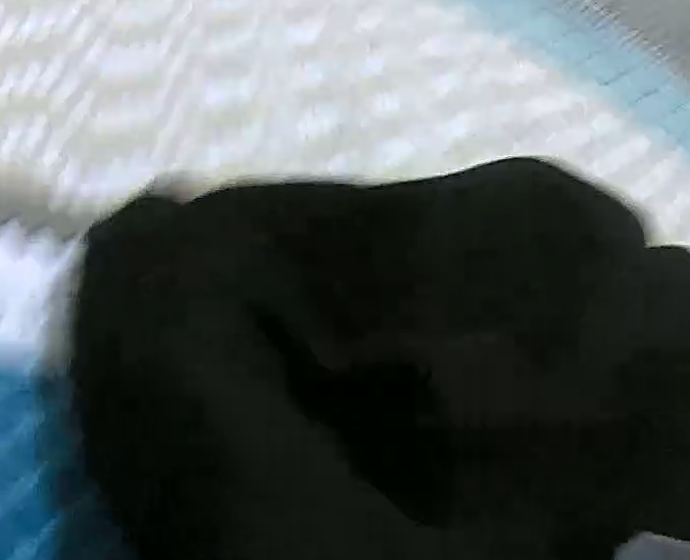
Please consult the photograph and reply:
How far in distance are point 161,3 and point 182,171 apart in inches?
3.41

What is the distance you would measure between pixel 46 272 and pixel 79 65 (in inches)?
3.20

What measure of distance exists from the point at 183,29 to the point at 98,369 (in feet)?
0.519

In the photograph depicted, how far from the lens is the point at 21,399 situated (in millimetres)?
147

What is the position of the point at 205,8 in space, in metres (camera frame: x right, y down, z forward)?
(-0.054, -0.106, 0.278)

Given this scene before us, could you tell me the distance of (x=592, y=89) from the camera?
1.609ft

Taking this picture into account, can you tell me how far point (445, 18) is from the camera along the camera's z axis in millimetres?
400

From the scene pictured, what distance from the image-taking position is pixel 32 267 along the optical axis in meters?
0.169

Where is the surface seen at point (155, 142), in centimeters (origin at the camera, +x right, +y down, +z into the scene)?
(-5.6, -4.2, 22.0)

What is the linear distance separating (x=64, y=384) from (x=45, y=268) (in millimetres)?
34

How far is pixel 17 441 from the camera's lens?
0.461 feet

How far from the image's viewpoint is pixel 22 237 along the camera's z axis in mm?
173

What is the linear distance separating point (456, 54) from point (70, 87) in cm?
22.4

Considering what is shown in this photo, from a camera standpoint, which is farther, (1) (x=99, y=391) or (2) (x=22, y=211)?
(2) (x=22, y=211)

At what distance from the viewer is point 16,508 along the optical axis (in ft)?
0.432

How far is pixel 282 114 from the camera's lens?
0.266 metres

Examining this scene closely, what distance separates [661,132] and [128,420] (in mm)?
500

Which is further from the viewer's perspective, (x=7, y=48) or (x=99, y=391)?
(x=7, y=48)

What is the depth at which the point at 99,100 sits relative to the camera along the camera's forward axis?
8.49 inches

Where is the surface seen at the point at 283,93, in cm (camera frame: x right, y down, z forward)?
(-2.3, -6.9, 27.4)
